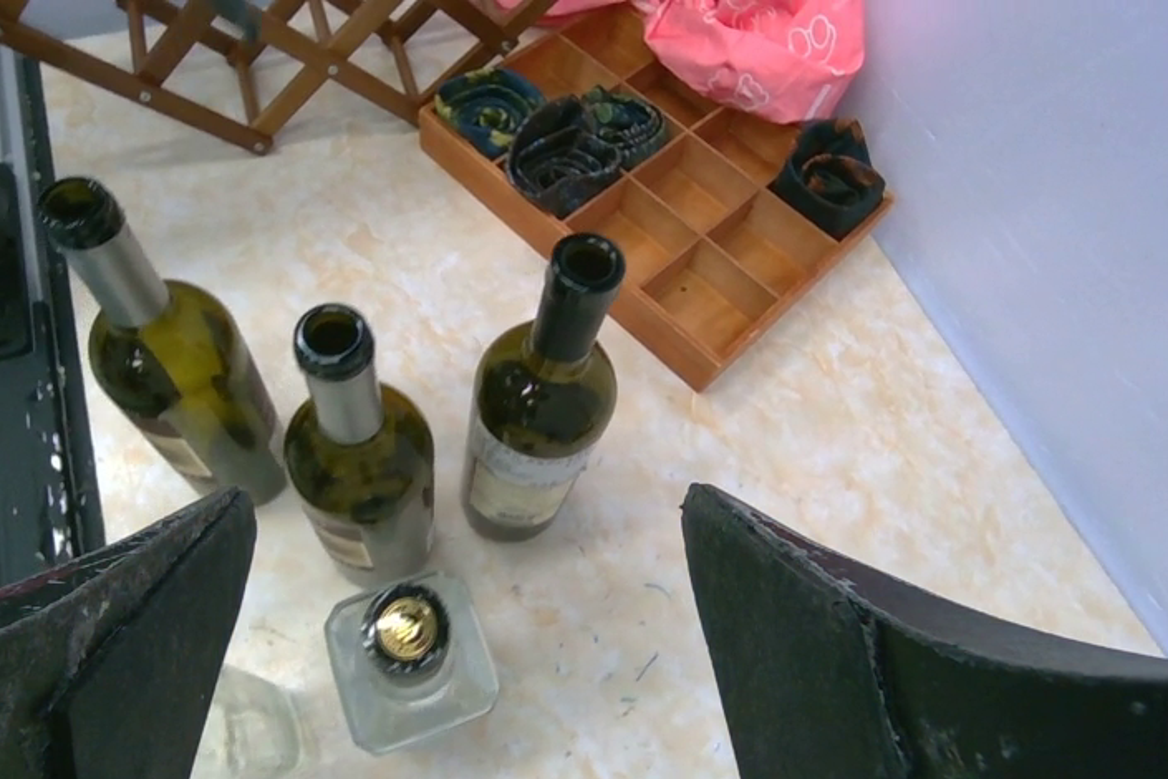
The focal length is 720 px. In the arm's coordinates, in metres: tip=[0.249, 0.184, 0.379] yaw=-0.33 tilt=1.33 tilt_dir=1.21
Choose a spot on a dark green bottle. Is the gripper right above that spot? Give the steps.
Dark green bottle: at (357, 451)
Where the gripper would land: (442, 594)
Error right in the image ≈ -0.036 m
Error up in the image ≈ 0.074 m
Image right, in the arm's axes = (cos(yaw), sin(yaw)) = (cos(-0.33), sin(-0.33)) = (0.946, -0.324)
Image up, in the arm's axes = (-sin(yaw), cos(yaw)) = (0.324, 0.946)
Move = error right × image right + error up × image up = -0.036 × (0.946, -0.324) + 0.074 × (0.324, 0.946) = (-0.010, 0.082) m
Goal = tip + move = (0.249, 0.184) + (-0.010, 0.082) = (0.239, 0.266) m
Distance to move = √((-0.010)² + 0.082²) = 0.083 m
Lined up (within 0.02 m)? 0.083 ≥ 0.02, so no
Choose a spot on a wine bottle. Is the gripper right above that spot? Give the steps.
Wine bottle: at (168, 352)
Where the gripper would land: (442, 594)
Error right in the image ≈ -0.130 m
Error up in the image ≈ 0.127 m
Image right, in the arm's axes = (cos(yaw), sin(yaw)) = (cos(-0.33), sin(-0.33)) = (0.946, -0.324)
Image up, in the arm's axes = (-sin(yaw), cos(yaw)) = (0.324, 0.946)
Move = error right × image right + error up × image up = -0.130 × (0.946, -0.324) + 0.127 × (0.324, 0.946) = (-0.082, 0.162) m
Goal = tip + move = (0.249, 0.184) + (-0.082, 0.162) = (0.167, 0.346) m
Distance to move = √((-0.082)² + 0.162²) = 0.182 m
Lined up (within 0.02 m)? 0.182 ≥ 0.02, so no
